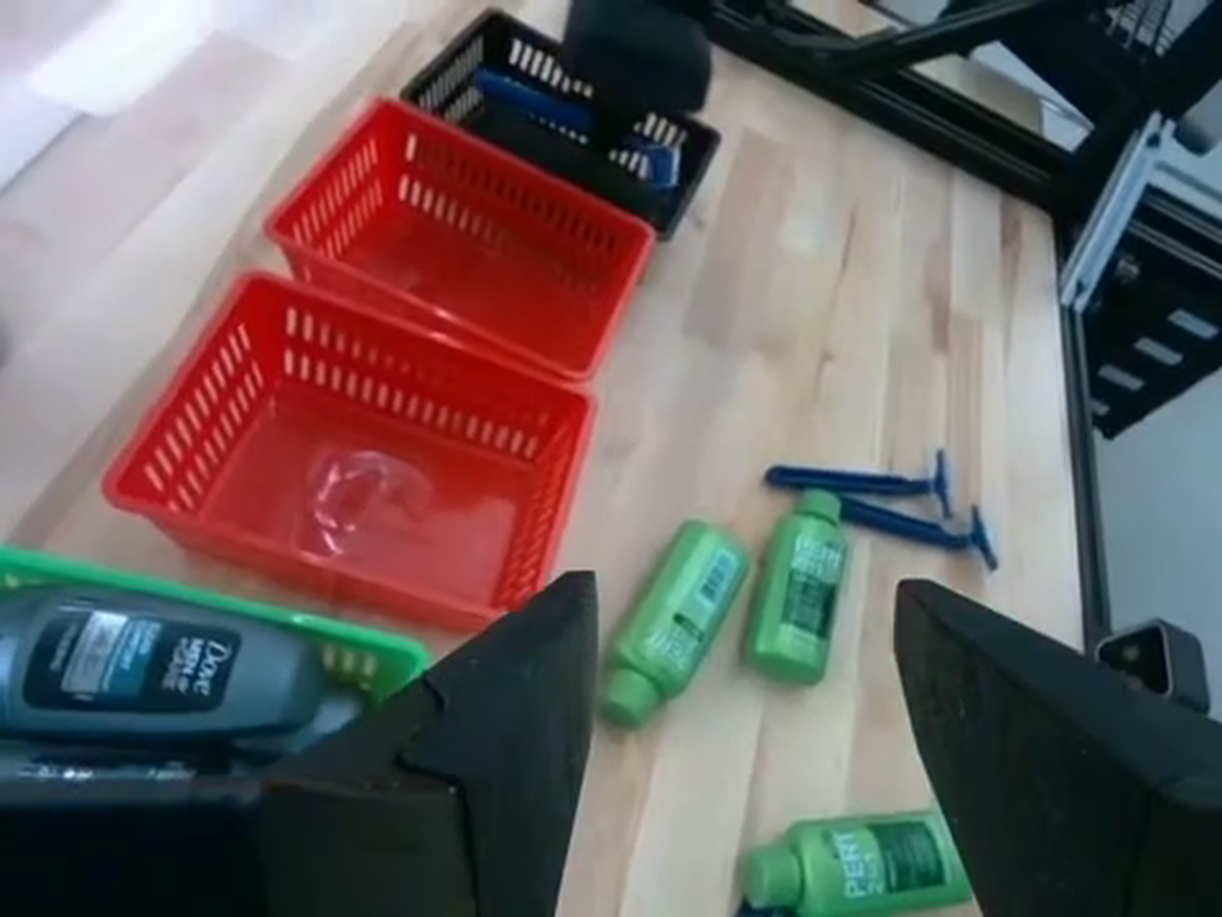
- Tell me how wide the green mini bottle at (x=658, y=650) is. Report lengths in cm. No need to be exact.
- Approximately 4 centimetres.
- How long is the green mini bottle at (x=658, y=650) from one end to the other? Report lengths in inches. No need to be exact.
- Approximately 4 inches.
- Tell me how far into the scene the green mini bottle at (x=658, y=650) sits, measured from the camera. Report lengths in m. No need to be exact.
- Approximately 0.34 metres.
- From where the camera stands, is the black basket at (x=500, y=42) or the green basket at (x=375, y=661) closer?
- The green basket.
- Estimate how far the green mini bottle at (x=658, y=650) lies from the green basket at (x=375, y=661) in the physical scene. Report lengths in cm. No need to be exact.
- Approximately 12 centimetres.
